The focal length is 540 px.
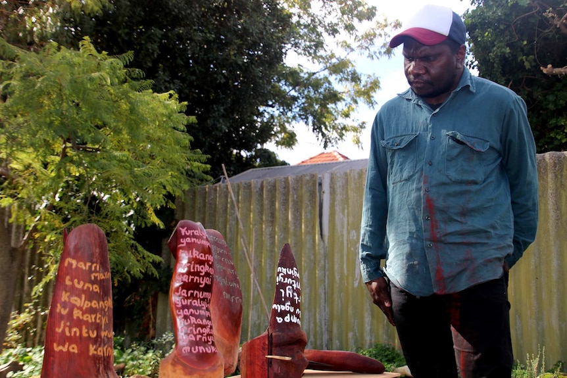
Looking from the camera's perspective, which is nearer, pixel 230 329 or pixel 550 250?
pixel 230 329

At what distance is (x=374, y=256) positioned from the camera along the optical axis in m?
2.07

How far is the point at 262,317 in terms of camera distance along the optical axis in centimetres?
591

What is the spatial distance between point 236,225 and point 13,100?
294 centimetres

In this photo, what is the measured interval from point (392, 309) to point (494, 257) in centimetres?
44

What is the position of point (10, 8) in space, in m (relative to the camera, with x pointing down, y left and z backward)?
(-1.83, 2.77, -5.50)

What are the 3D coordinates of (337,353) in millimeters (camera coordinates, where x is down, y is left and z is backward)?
(830, -274, -2738)

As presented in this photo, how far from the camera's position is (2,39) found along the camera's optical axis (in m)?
4.30

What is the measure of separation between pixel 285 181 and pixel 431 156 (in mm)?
4112

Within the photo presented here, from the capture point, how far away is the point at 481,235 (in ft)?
5.83

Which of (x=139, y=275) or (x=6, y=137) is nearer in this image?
(x=6, y=137)

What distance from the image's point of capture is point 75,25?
6.59 m

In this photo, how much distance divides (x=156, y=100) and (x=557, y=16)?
5.53m

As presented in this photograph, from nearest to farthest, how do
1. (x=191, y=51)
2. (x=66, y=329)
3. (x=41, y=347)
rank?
(x=66, y=329) < (x=41, y=347) < (x=191, y=51)

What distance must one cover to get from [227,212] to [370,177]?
14.4 ft

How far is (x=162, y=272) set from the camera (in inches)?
252

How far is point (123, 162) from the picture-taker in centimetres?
460

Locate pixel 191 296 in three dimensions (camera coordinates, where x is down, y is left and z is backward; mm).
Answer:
(353, 303, -1777)

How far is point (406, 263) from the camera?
6.21ft

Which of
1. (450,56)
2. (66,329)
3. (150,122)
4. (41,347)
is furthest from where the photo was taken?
(41,347)

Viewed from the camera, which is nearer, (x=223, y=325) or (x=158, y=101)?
(x=223, y=325)

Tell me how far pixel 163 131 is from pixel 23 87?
4.12 feet

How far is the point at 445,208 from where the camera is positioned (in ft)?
6.00
